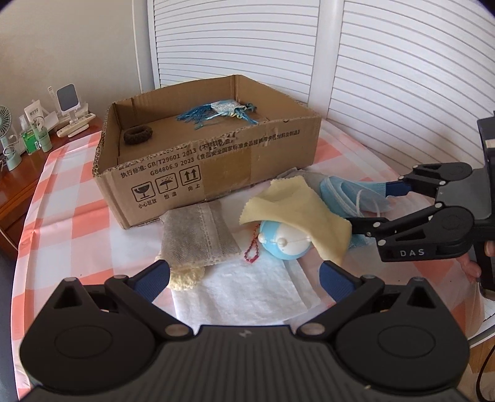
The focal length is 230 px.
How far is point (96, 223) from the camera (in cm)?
23.2
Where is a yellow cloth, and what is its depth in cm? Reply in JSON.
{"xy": [289, 203], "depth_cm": 19.2}
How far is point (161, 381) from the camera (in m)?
0.039
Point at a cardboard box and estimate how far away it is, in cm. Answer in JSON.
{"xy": [184, 165], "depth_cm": 20.7}
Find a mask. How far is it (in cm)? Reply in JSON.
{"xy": [346, 197], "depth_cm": 22.1}
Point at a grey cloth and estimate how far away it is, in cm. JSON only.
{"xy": [198, 237], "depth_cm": 19.4}
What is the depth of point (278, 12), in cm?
39.4
